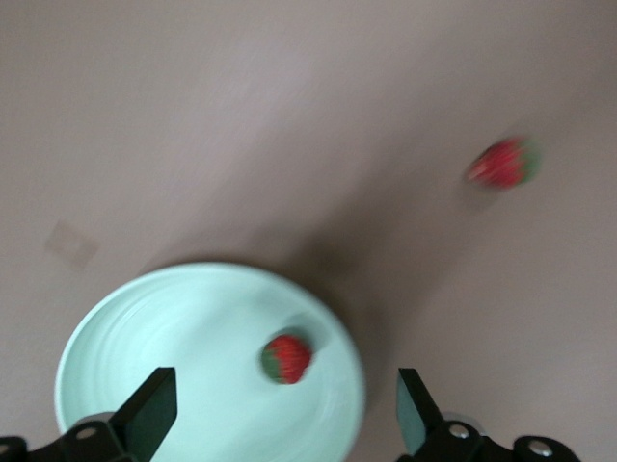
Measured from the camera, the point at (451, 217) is 10.1in away.
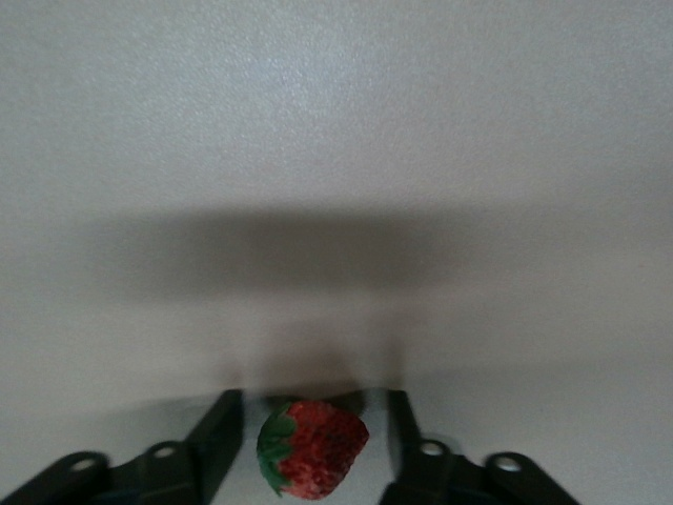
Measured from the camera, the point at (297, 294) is 5.6in away.
